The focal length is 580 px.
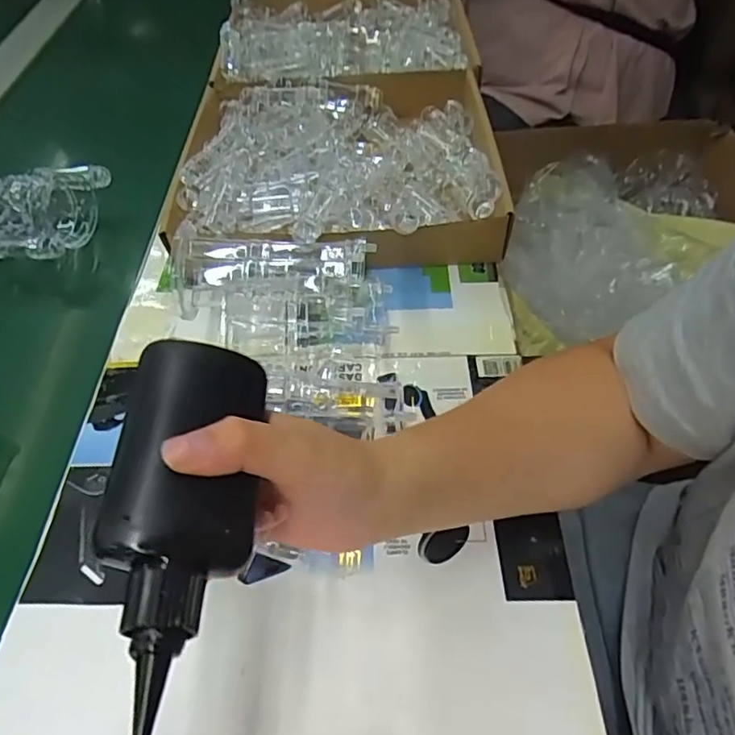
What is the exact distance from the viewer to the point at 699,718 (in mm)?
336

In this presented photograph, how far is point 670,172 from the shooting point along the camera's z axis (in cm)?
82.0

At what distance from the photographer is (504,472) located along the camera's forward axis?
1.123ft

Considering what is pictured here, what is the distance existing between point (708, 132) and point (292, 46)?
1.873ft

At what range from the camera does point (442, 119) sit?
25.04 inches

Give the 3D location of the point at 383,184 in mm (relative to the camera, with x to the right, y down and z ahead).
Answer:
(15, -183, 565)

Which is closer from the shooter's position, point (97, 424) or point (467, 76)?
point (97, 424)

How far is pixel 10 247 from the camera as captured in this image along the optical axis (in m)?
0.542

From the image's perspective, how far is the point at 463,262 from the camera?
525mm

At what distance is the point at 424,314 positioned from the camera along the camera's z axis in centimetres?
49.2

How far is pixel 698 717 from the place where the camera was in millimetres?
336

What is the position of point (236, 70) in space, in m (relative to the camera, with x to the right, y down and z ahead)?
(-0.161, -0.365, 0.682)

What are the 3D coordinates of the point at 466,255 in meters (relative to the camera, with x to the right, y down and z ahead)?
(0.088, -0.102, 0.518)

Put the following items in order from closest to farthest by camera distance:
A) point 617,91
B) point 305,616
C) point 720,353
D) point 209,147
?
point 720,353
point 305,616
point 209,147
point 617,91

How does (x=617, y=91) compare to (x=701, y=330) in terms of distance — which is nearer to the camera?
(x=701, y=330)

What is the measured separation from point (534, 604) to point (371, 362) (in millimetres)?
204

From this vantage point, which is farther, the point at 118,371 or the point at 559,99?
the point at 559,99

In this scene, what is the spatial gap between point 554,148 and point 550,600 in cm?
65.8

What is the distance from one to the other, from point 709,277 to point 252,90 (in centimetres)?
50.6

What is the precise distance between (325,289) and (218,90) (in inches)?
14.37

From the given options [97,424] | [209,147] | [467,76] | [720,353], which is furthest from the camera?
[467,76]

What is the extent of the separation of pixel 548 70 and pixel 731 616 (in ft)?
2.594

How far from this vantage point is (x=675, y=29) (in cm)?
83.7
